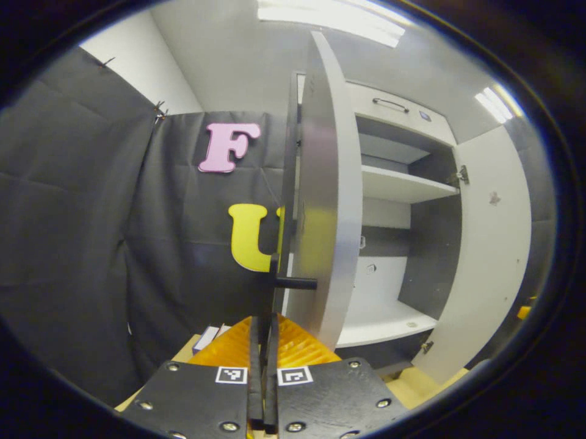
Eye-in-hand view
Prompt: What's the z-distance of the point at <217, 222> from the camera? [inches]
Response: It's about 30.1 inches away.

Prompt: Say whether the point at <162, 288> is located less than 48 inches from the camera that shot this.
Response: Yes.

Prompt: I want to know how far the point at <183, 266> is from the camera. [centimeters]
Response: Depth: 71.2 centimeters.

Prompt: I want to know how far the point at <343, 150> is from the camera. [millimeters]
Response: Depth: 134 millimeters.

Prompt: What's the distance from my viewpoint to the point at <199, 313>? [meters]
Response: Somewhere near 0.704 meters.

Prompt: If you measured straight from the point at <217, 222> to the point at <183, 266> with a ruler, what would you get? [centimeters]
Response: About 26.8 centimeters apart.

